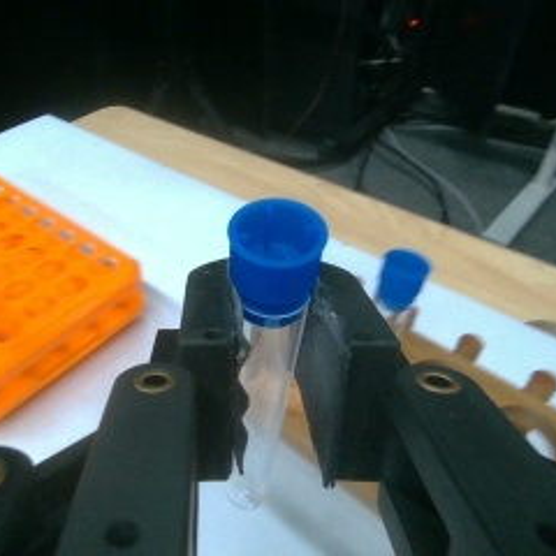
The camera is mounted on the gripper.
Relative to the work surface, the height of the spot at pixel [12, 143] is 0 inches.
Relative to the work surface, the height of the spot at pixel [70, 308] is 2 inches.
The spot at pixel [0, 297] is 2 inches above the work surface.
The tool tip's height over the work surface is 6 inches.
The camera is 9 inches above the work surface.
